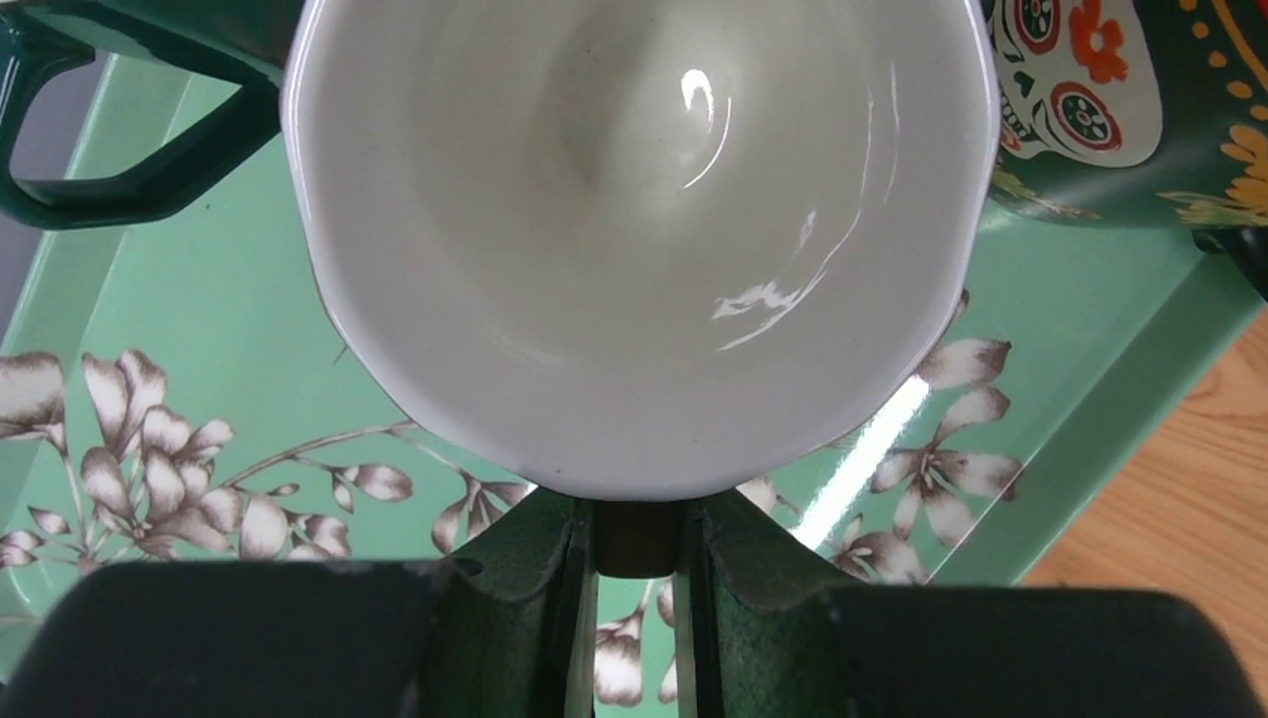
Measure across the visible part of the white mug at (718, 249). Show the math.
Actual span ≈ 8.7 cm
Edge pixels: (310, 249), (971, 249)
Span in pixels = 971 - 310 = 661 px
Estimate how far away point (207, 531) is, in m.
0.234
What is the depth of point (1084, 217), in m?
0.154
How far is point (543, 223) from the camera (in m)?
0.106
